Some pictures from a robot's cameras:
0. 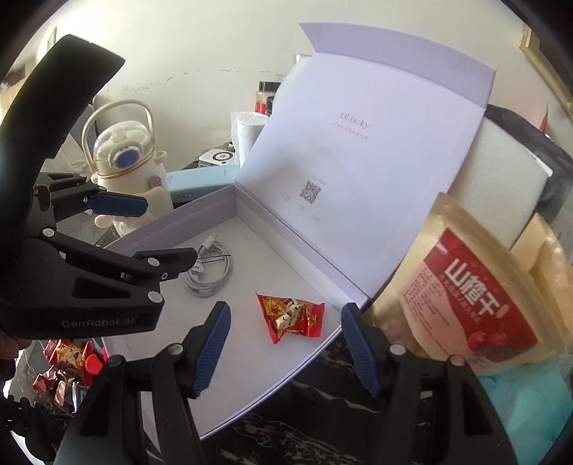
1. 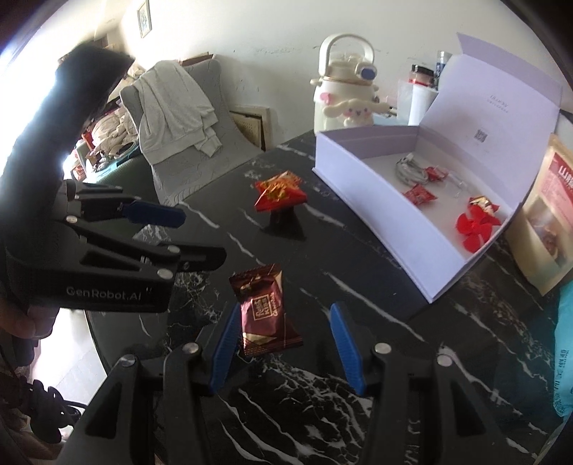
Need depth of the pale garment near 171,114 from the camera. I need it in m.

The depth is 0.629 m.

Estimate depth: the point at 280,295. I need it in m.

Its depth is about 0.158 m.

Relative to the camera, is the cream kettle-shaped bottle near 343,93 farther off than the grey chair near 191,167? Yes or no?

No

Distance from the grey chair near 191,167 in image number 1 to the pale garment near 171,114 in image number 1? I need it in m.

Somewhere around 0.234 m.

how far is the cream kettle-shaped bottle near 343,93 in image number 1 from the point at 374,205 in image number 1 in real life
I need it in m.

I'd say 0.182 m.

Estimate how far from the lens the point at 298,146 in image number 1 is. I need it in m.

It's about 0.341 m away.

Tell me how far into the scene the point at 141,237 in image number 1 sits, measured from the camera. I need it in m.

Looks like 0.228 m.

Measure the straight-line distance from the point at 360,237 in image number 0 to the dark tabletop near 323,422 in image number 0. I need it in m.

Straight line: 0.182 m.

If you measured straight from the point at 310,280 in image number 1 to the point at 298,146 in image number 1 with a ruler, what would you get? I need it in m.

That's roughly 0.252 m.

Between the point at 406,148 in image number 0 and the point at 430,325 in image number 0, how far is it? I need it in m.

Looks like 0.149 m.

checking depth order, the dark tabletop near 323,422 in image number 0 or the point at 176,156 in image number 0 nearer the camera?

I'd say the dark tabletop near 323,422 in image number 0.

